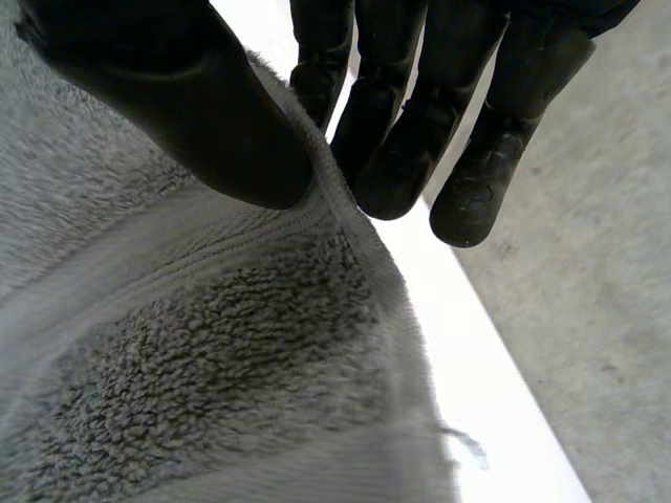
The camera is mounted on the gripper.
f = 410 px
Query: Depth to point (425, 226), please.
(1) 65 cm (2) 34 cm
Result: (1) 65 cm
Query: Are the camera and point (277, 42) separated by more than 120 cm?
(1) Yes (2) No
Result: (2) No
